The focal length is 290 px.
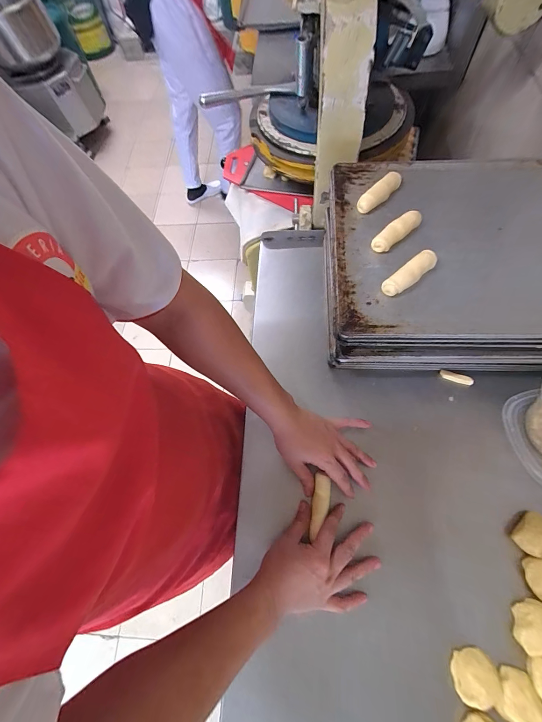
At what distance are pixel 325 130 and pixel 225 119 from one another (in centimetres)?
140.2

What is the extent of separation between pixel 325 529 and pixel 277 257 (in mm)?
554

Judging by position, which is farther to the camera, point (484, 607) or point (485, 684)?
point (484, 607)

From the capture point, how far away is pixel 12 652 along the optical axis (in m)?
0.144

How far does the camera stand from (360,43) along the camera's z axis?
472 mm

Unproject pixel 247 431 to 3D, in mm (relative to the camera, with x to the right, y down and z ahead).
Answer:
(-43, 128, 529)

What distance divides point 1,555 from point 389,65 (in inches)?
37.97

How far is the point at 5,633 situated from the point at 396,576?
0.462m

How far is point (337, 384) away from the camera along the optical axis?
0.537 meters

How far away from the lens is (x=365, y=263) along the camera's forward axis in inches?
17.35

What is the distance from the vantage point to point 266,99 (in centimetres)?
75.7

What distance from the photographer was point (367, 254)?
44.7 cm

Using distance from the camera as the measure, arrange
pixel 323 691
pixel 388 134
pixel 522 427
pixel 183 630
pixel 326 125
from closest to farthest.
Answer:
pixel 183 630
pixel 323 691
pixel 522 427
pixel 326 125
pixel 388 134

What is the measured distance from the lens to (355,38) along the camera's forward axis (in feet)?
1.545

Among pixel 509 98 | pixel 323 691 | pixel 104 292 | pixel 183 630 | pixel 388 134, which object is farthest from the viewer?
pixel 509 98

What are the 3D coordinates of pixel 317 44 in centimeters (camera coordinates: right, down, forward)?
(9.2, -63.5, 58.3)

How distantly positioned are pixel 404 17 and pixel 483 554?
1026 millimetres

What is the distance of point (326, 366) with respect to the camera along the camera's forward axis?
541mm

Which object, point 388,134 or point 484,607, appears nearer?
point 484,607

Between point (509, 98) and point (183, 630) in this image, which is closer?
point (183, 630)

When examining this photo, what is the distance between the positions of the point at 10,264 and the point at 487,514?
2.057 feet

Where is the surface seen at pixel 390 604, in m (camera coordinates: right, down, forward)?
(0.170, 0.346, 0.413)

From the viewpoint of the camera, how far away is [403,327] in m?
0.396
